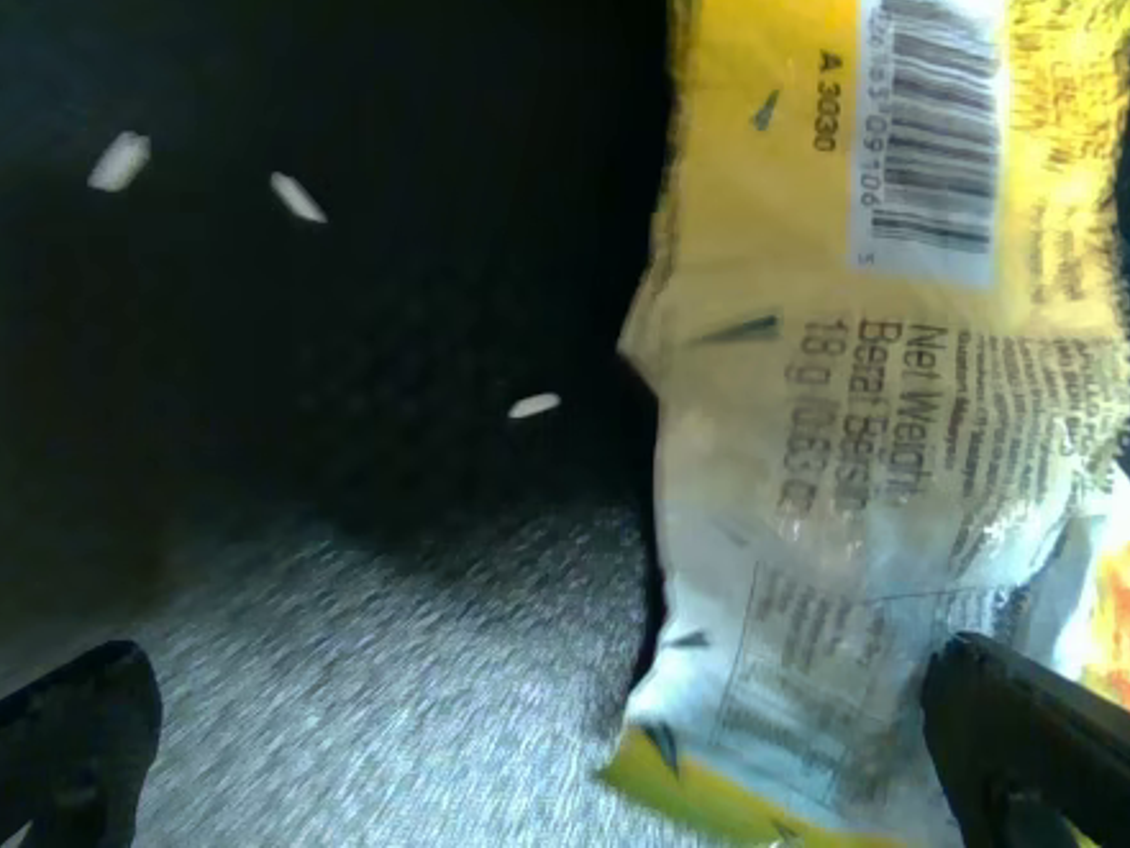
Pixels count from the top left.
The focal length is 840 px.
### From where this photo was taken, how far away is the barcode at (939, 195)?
0.088 m

